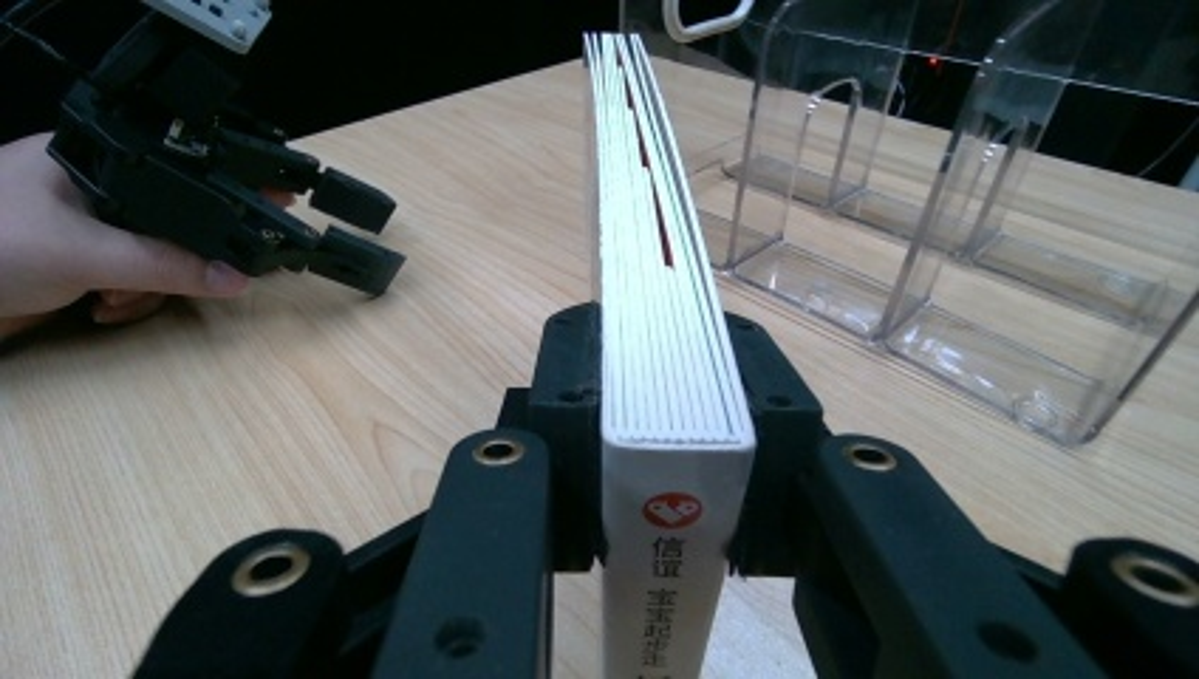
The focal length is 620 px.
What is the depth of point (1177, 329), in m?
0.184
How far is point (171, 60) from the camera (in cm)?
22.5
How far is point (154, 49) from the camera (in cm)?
22.0
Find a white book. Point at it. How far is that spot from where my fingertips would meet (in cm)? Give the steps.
Where the fingertips would meet: at (647, 375), depth ~ 11.2 cm
White book: at (677, 428), depth ~ 7.0 cm
Ahead = object depth - fingertip depth = 7.0 - 11.2 = -4.2 cm
Right of the fingertips ~ 0.0 cm
Down from the fingertips ~ 0.4 cm
Total distance = sqrt(ahead**2 + right**2 + down**2) = sqrt((-4.2)**2 + 0.0**2 + 0.4**2) = 4.2 cm
